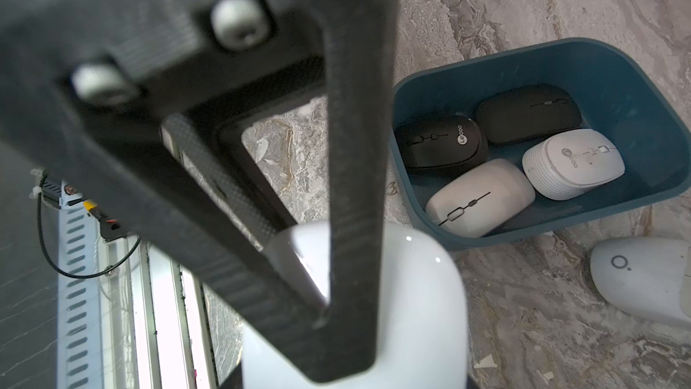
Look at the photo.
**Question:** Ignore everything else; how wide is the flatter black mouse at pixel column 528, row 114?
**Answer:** 5.6 cm

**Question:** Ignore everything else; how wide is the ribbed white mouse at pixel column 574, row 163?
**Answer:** 5.8 cm

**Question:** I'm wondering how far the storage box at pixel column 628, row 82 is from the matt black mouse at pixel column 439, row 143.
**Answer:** 18.2 cm

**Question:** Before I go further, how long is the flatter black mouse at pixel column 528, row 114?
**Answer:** 10.4 cm

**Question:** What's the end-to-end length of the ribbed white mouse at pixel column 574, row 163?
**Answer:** 8.7 cm

